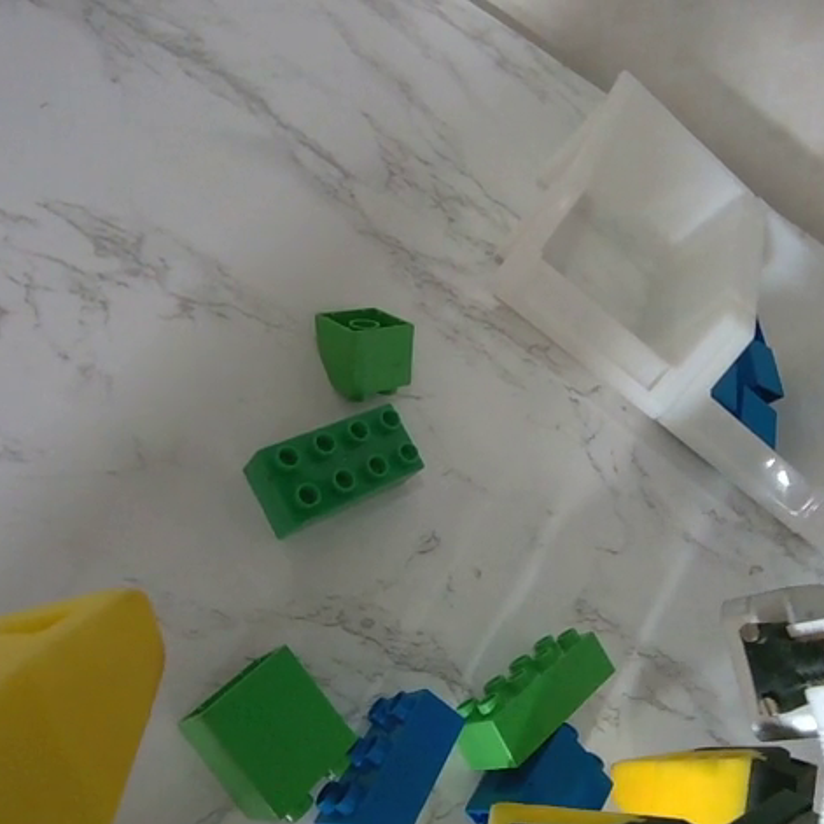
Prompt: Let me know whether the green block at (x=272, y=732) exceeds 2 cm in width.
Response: yes

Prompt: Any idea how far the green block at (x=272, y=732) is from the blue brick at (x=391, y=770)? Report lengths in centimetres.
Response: 4.1 cm

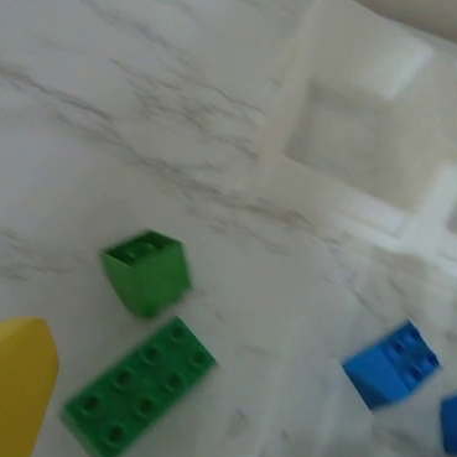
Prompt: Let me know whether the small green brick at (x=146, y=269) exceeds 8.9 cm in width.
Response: no

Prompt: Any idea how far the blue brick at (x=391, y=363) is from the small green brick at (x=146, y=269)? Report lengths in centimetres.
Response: 13.7 cm

